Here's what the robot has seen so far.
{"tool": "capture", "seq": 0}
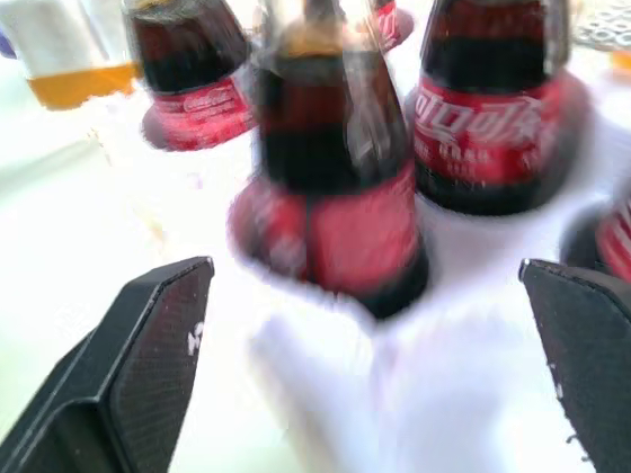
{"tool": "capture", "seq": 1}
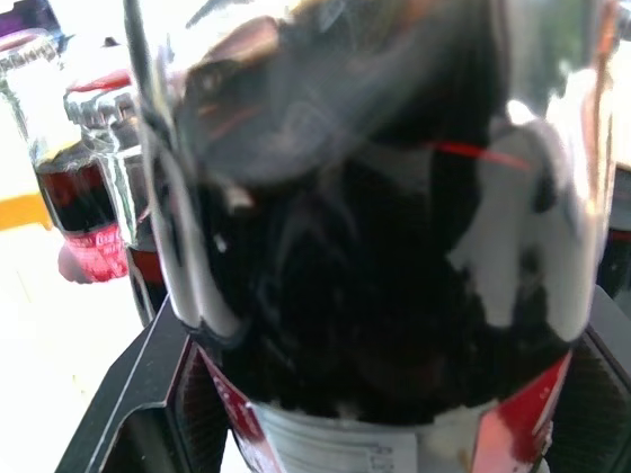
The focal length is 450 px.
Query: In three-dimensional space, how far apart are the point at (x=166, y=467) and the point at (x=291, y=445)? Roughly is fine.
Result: The point at (x=166, y=467) and the point at (x=291, y=445) are 18 millimeters apart.
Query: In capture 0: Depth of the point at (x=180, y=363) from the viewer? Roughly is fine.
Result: By my estimate, the point at (x=180, y=363) is 79 millimeters from the camera.
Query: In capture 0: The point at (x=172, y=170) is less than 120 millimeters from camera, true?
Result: Nope
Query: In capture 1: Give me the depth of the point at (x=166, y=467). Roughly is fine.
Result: Seen from the camera, the point at (x=166, y=467) lies at a depth of 60 millimeters.
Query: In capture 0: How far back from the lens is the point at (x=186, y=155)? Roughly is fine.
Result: Measured from the camera, the point at (x=186, y=155) is 191 millimeters away.
